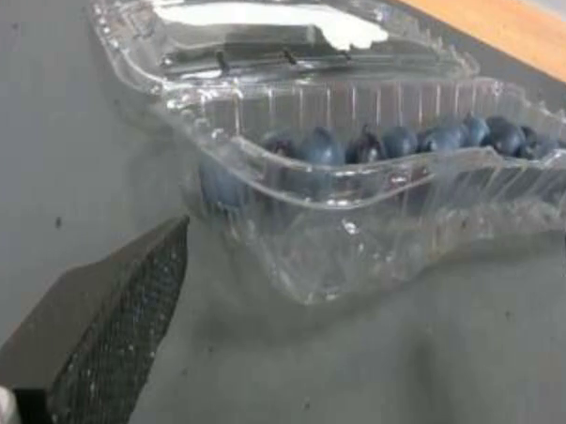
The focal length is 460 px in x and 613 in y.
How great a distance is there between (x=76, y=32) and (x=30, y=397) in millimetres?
186

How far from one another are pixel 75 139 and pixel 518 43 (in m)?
0.41

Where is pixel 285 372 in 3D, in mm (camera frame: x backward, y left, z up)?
(-134, -1, -35)

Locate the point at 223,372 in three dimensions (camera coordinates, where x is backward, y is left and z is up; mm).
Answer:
(-130, 16, -34)

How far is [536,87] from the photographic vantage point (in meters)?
0.35

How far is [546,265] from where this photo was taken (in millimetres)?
196

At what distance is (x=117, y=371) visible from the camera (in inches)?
3.48

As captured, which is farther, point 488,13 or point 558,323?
point 488,13

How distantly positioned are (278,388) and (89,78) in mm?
136

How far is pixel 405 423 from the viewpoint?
13.2 centimetres

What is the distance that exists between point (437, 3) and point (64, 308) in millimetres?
432

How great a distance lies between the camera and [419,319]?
0.521 feet

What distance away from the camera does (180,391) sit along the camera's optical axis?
0.12 m

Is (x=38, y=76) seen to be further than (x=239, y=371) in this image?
Yes

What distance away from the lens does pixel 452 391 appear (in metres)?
0.14

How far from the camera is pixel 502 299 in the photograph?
17.6 centimetres

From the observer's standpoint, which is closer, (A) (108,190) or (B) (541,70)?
(A) (108,190)

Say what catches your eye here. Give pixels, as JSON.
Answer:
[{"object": "container", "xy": [411, 181]}, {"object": "lid", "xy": [262, 40]}]
